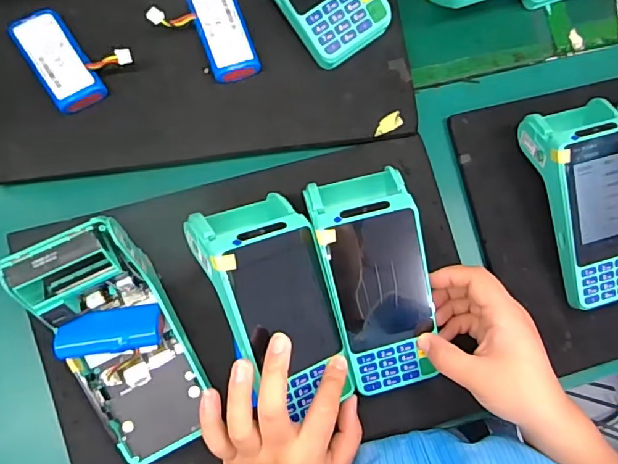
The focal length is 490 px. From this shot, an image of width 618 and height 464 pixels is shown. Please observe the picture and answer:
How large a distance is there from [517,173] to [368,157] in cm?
13.6

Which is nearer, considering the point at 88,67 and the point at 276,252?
the point at 88,67

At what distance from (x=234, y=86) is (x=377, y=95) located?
0.393 ft

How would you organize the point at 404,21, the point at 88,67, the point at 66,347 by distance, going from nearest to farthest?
1. the point at 66,347
2. the point at 88,67
3. the point at 404,21

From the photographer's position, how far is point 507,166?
1.395ft

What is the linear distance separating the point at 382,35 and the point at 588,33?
201mm

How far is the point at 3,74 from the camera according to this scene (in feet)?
1.36

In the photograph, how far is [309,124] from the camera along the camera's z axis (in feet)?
1.42

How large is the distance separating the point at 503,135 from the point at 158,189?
0.999 feet

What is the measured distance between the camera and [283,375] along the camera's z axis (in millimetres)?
319

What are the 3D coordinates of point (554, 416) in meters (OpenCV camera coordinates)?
(0.175, 0.131, 0.313)

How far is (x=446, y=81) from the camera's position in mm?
440

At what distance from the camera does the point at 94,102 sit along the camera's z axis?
1.360 feet

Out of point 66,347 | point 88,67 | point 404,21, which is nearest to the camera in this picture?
point 66,347

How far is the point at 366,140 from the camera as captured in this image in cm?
42.6

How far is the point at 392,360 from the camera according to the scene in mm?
371

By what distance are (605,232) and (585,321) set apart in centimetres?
8.4

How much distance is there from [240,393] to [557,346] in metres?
0.28

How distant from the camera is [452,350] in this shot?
343 mm

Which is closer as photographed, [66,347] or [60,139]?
[66,347]

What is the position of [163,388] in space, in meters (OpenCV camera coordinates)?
(-0.109, 0.121, 0.381)

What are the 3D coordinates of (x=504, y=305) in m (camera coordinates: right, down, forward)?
(0.144, 0.054, 0.336)

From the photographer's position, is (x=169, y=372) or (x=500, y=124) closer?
(x=169, y=372)
